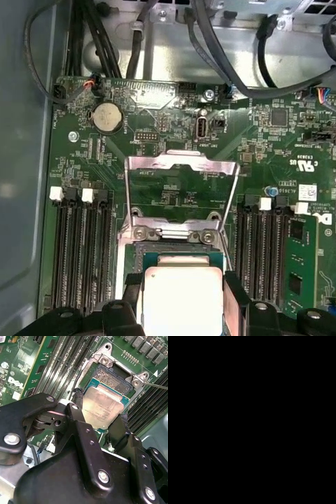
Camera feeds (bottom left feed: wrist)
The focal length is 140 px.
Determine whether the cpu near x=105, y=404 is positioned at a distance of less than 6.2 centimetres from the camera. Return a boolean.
False
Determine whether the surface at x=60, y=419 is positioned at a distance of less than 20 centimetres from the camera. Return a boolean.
True
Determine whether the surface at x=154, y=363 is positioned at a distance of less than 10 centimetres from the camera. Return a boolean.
False
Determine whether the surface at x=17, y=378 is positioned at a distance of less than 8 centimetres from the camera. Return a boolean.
False
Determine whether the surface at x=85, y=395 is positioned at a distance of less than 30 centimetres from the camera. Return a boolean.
True
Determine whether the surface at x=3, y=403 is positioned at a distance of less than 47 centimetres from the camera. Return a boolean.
True
